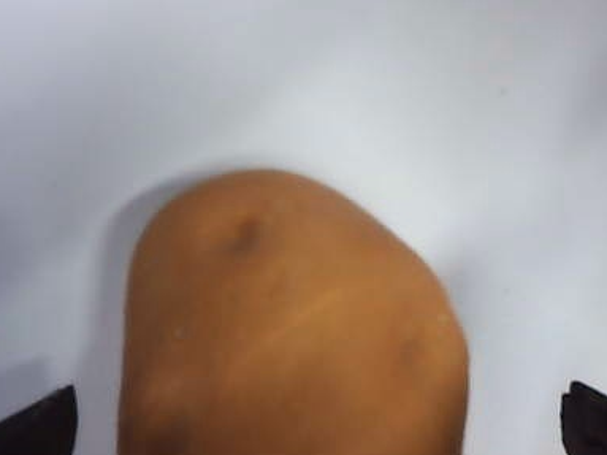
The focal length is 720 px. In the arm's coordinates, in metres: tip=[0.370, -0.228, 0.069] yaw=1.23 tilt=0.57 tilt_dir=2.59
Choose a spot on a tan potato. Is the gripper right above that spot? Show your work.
Tan potato: pixel (287, 408)
Spot straight below the gripper: (322, 409)
Gap right in the image ≈ -0.008 m
Gap up in the image ≈ 0.000 m
Image right, in the arm's axes = (cos(yaw), sin(yaw)) = (cos(1.23), sin(1.23)) = (0.334, 0.942)
Image up, in the arm's axes = (-sin(yaw), cos(yaw)) = (-0.942, 0.334)
Move = gap right × image right + gap up × image up = -0.008 × (0.334, 0.942) + 0.000 × (-0.942, 0.334) = (-0.003, -0.008) m
New position = tip + move = (0.370, -0.228) + (-0.003, -0.008) = (0.367, -0.236) m
Distance to move = √((-0.003)² + (-0.008)²) = 0.009 m
Lined up (within 0.02 m)? 0.009 < 0.02, so yes
